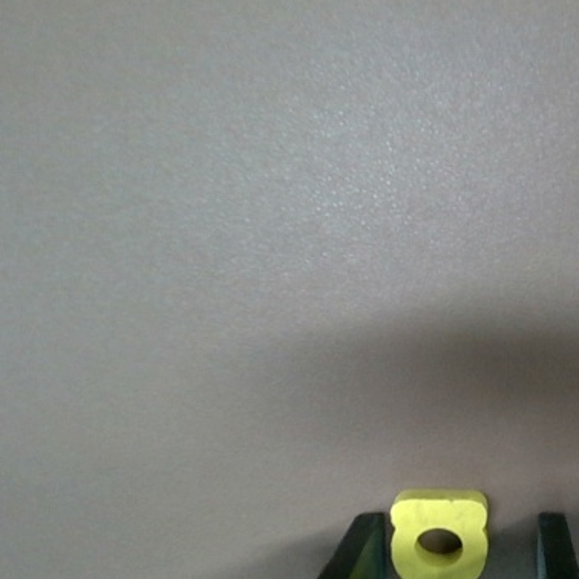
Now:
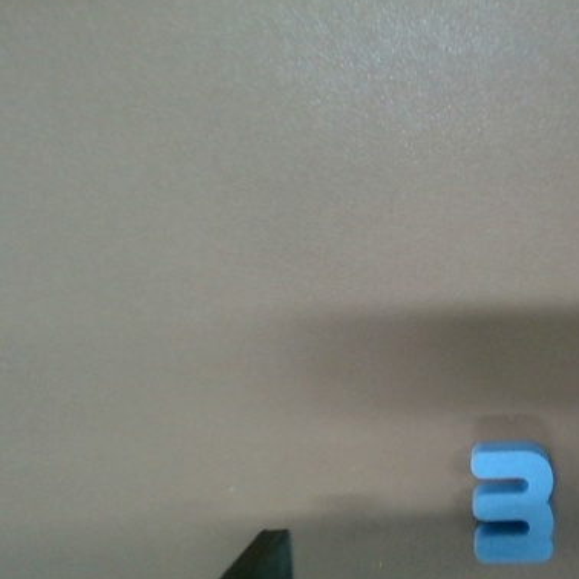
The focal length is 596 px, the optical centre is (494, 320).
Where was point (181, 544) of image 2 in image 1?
out of view
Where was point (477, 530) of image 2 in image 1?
out of view
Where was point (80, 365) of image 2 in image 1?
out of view
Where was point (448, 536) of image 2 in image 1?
out of view
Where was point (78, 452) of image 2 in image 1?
out of view
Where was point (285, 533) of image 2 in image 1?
on the gripper
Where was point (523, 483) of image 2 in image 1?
out of view
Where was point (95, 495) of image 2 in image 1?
out of view
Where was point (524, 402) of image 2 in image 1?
out of view
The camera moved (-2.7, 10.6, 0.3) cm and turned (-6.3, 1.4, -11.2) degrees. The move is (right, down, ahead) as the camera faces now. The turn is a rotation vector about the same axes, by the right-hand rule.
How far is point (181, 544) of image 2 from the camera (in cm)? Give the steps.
In image 1: out of view, so can't triangulate
Estimated depth: about 18.7 cm
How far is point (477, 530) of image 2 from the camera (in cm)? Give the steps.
In image 1: out of view, so can't triangulate
Estimated depth: about 18.2 cm
